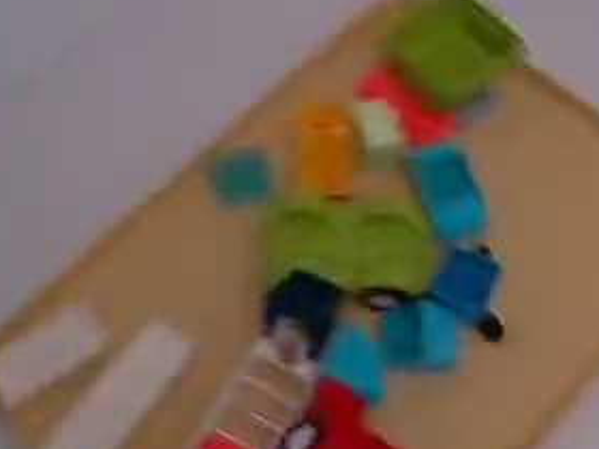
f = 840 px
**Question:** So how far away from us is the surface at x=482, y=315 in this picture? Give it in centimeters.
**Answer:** about 46.0 centimeters

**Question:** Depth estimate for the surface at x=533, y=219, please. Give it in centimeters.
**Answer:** about 49.6 centimeters

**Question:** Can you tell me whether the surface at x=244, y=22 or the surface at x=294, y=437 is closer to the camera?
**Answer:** the surface at x=294, y=437

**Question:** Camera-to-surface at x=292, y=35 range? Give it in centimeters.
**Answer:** about 58.1 centimeters

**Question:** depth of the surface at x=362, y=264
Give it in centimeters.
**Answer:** about 46.6 centimeters

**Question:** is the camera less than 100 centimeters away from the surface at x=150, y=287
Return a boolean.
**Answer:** true

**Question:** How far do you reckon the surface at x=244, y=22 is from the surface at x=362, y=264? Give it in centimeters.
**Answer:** about 21.5 centimeters

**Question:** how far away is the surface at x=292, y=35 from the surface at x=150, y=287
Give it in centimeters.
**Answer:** about 20.4 centimeters

